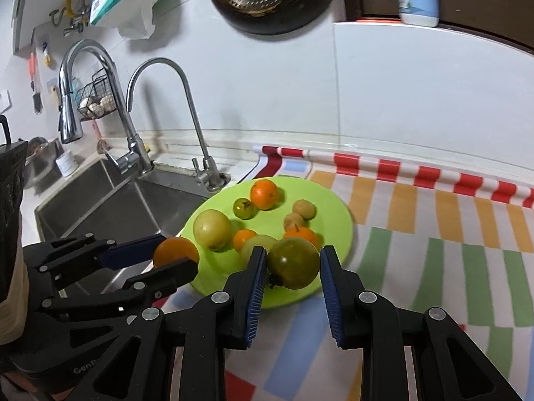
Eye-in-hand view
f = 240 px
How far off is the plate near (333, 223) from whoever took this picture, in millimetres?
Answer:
~286 millimetres.
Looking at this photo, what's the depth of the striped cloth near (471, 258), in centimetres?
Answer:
~22.1 centimetres.
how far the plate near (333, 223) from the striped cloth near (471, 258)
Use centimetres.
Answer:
~18.8 centimetres.
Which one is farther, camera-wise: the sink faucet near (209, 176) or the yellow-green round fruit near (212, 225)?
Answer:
The sink faucet.
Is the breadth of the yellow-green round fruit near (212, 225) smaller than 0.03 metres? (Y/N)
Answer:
N.
